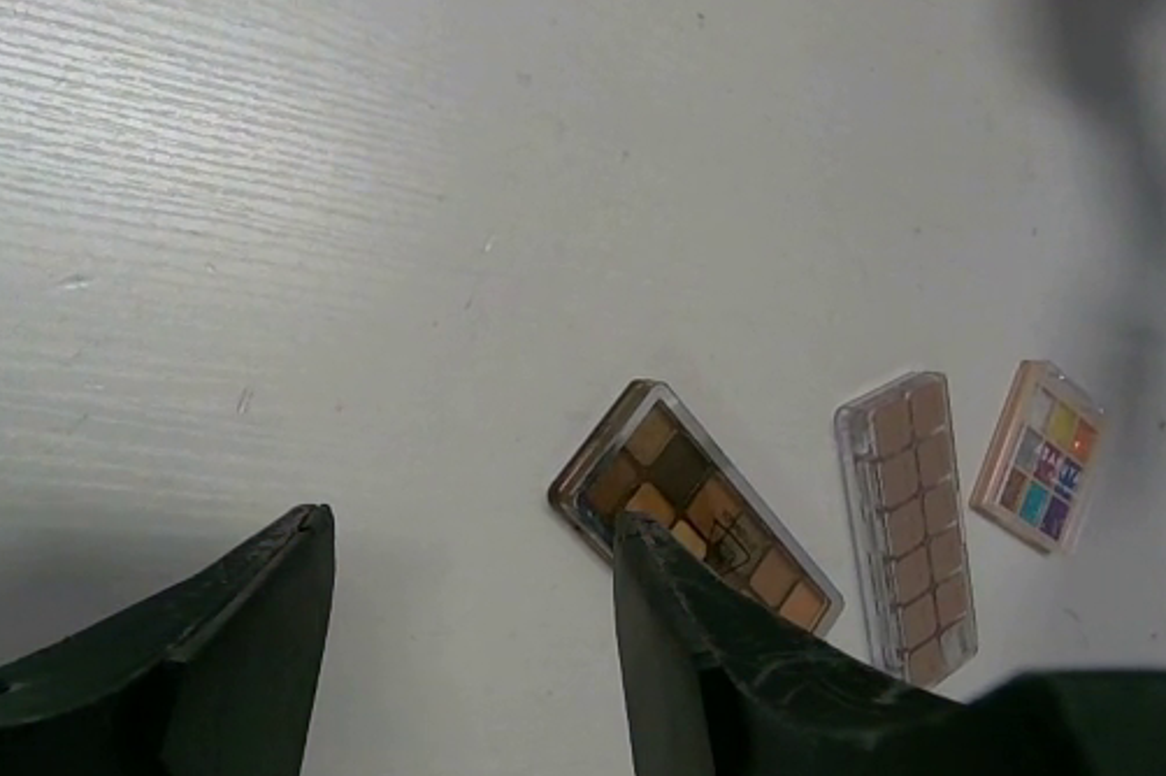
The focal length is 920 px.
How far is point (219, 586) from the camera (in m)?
0.11
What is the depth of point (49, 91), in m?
0.21
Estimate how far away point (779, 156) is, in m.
0.32
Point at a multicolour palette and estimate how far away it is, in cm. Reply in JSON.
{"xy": [1034, 486], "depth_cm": 40.6}
